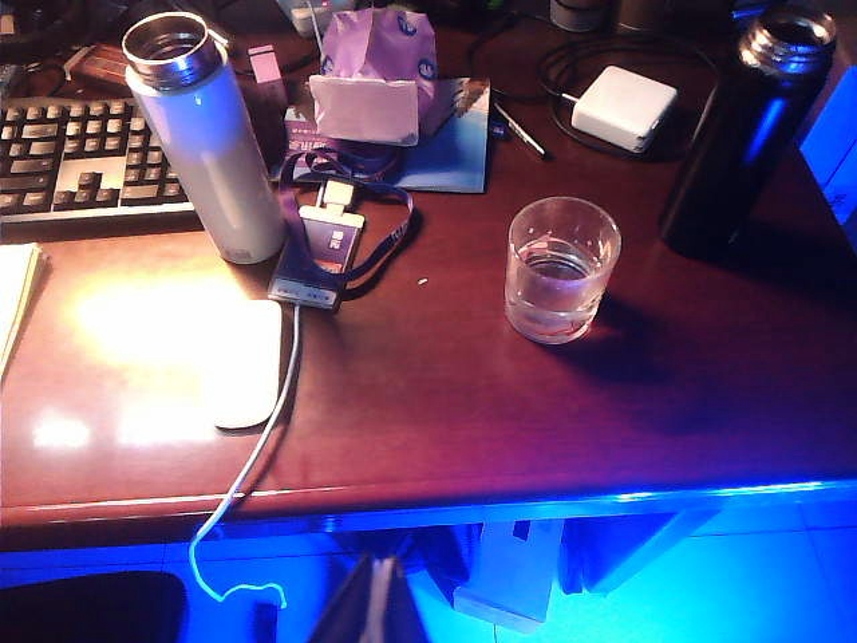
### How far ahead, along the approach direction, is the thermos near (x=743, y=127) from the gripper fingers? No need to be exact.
Around 37 cm forward.

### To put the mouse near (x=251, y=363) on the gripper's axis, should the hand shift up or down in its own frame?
It's down.

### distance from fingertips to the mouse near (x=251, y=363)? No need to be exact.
Looks like 41 cm.

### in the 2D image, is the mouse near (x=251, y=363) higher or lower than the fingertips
The mouse near (x=251, y=363) is higher in the 2D image.

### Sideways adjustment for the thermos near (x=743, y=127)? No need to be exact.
Just about 21 cm to the right.

